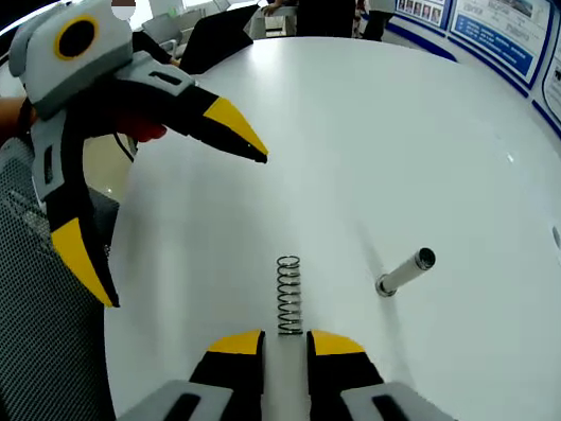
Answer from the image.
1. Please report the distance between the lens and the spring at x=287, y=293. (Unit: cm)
14.3 centimeters
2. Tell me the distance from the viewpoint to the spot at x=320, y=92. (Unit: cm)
28.3 centimeters
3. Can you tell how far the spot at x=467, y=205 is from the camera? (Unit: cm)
17.3 centimeters
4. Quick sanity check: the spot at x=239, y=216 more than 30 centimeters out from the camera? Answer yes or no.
No
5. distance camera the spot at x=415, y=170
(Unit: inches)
7.8 inches
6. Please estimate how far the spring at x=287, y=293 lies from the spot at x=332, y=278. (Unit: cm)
3.3 centimeters
